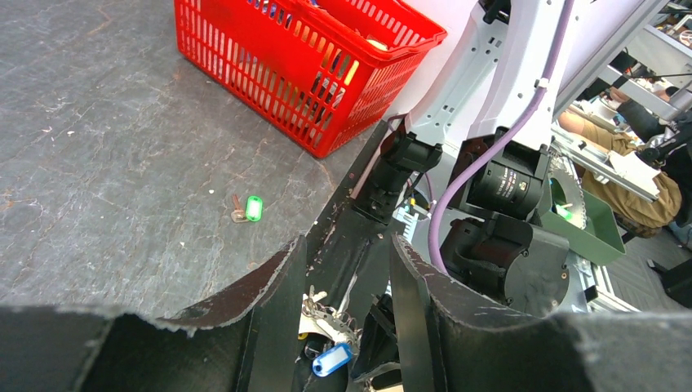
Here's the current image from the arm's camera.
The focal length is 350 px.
Ranking the point at (301, 261) and the point at (146, 82) by distance from the camera, which comes out farther?

point at (146, 82)

The point at (23, 140): less than 86 cm from camera? True or false?

true

How far is the point at (87, 67) from me, looking through this camera? I need it in centimeters. A rough figure will do.

58

